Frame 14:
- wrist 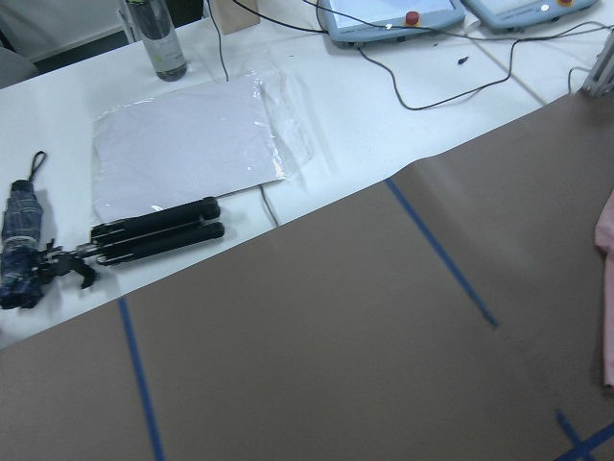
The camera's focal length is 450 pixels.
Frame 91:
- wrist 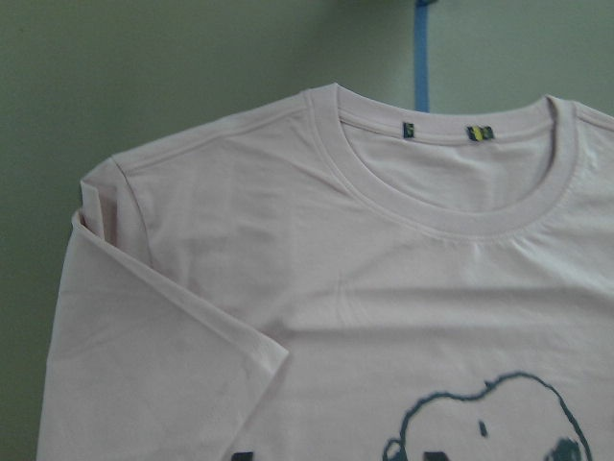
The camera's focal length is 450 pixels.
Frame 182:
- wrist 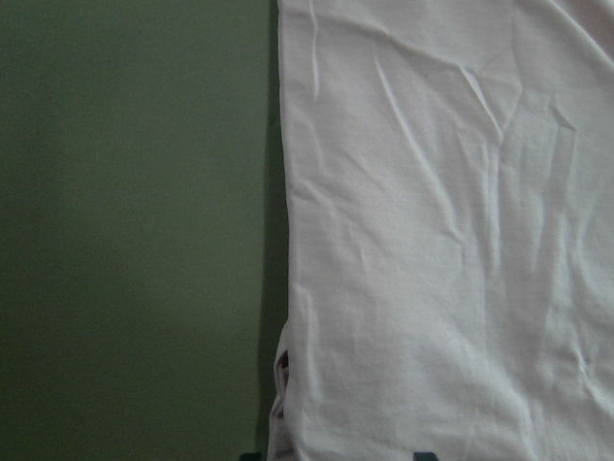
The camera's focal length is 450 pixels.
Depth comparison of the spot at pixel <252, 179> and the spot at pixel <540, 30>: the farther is the spot at pixel <540, 30>.
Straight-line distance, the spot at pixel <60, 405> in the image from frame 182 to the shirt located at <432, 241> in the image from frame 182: 15.2 cm.
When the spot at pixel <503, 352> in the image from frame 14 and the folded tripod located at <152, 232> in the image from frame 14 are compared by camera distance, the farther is the folded tripod located at <152, 232> in the image from frame 14.
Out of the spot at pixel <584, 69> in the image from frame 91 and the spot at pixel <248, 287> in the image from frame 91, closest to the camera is the spot at pixel <248, 287> in the image from frame 91.
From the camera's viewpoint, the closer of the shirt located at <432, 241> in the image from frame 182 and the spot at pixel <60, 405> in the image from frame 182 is the spot at pixel <60, 405> in the image from frame 182.
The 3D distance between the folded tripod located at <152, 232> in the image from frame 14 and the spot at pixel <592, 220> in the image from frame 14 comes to 64.0 cm.
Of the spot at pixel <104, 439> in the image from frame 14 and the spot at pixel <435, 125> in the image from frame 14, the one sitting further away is the spot at pixel <435, 125> in the image from frame 14.
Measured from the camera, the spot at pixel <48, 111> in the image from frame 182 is 17.2 cm away.
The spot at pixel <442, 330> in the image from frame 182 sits 18.2 cm from the camera.
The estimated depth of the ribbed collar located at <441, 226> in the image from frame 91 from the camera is 28.7 cm.
